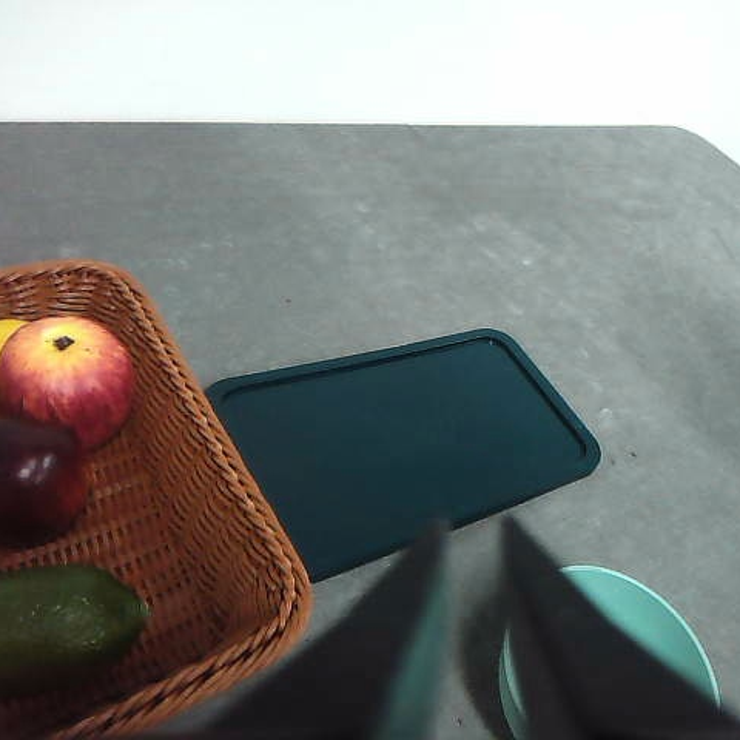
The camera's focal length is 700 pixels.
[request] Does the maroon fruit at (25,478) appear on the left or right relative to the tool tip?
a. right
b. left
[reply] b. left
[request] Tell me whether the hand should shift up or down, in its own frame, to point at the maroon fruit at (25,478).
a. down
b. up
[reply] a. down
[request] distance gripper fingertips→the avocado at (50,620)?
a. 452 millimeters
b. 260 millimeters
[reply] b. 260 millimeters
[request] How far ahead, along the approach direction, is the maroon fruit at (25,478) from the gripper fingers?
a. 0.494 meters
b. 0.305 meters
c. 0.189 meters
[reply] c. 0.189 meters
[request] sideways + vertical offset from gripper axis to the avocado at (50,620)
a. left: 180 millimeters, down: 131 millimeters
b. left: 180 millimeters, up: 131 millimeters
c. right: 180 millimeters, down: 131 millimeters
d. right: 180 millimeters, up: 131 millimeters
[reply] a. left: 180 millimeters, down: 131 millimeters
